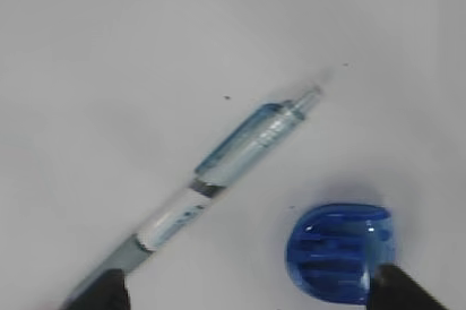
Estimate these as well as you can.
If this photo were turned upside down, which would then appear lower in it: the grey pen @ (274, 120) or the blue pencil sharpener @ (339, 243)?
the grey pen

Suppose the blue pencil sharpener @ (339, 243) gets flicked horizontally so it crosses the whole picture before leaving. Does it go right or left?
left

